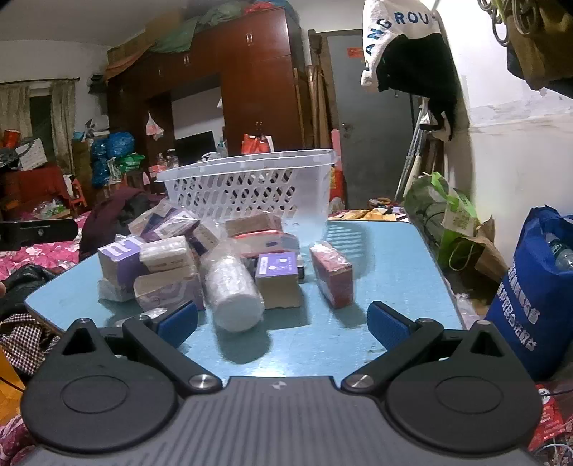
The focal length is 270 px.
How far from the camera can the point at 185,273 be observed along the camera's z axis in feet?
0.780

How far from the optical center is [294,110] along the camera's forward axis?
226.6 centimetres

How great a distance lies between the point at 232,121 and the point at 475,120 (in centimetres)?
222.3

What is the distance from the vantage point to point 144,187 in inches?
115.09

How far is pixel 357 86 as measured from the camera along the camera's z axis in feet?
7.509

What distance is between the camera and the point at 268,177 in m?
0.338

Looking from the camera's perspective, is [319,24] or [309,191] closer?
[309,191]

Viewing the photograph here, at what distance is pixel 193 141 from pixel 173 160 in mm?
368

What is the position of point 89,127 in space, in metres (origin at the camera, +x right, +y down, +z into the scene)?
(-2.693, -1.520, 2.717)

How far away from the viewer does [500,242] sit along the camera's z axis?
2.303 ft

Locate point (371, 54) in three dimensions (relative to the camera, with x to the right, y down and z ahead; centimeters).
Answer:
(38.2, -80.8, 93.2)

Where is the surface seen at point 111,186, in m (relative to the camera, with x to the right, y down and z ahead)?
(-2.088, -0.615, 2.687)

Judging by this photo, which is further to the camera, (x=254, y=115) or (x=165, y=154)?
(x=165, y=154)

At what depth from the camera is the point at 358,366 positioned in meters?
0.169

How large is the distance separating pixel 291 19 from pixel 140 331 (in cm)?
302.5

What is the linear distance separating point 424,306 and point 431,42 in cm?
134.4

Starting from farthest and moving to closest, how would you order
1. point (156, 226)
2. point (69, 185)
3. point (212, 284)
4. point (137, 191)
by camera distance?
point (69, 185) → point (137, 191) → point (156, 226) → point (212, 284)

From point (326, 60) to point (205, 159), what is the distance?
171.8cm

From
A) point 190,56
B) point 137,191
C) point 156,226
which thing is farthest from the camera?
point 190,56

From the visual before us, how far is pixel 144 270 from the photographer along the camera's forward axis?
247 mm

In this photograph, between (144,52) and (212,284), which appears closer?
(212,284)

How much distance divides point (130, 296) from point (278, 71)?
2.500 metres

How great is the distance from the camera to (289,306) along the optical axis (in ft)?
0.799
